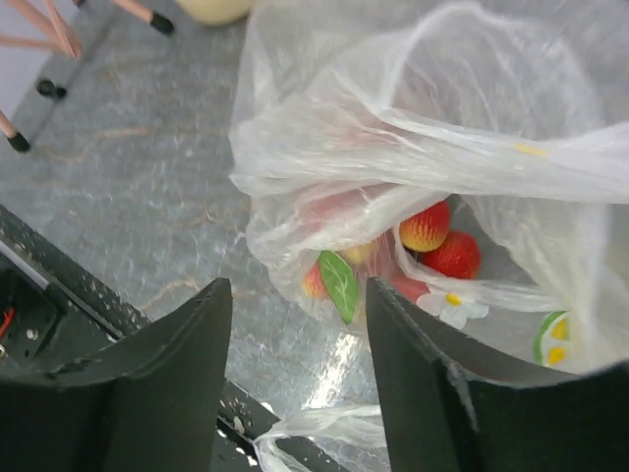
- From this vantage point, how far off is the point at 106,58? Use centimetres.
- approx. 56.0 cm
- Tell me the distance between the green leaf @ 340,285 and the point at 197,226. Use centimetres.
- approx. 19.4 cm
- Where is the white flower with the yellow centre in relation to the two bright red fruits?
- The flower is just below the two bright red fruits.
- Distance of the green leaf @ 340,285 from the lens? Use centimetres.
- approx. 26.7 cm
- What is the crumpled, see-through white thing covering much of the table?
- A plastic bag
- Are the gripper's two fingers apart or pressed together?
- Apart
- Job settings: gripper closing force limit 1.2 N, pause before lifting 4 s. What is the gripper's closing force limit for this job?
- 1.2 N
